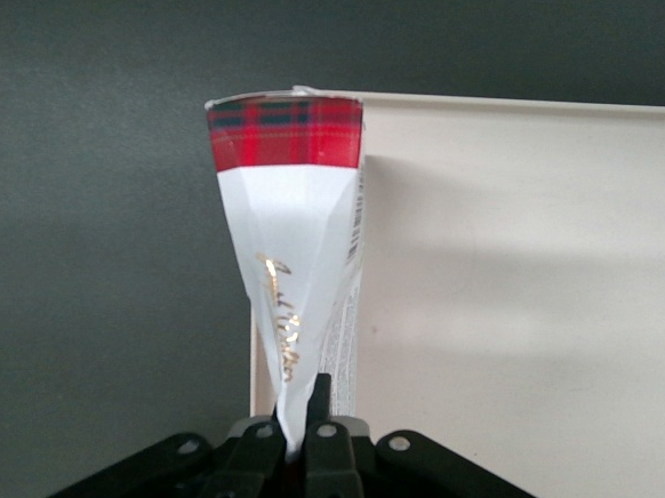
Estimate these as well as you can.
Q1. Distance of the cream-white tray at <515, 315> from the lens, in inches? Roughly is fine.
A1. 10 in

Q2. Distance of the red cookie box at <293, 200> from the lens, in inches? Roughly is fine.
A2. 4 in

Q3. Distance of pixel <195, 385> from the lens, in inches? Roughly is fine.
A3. 10 in

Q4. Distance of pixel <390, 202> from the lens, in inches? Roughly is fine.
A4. 10 in

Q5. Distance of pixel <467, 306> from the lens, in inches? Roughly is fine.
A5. 10 in

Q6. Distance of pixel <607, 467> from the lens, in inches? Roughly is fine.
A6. 10 in

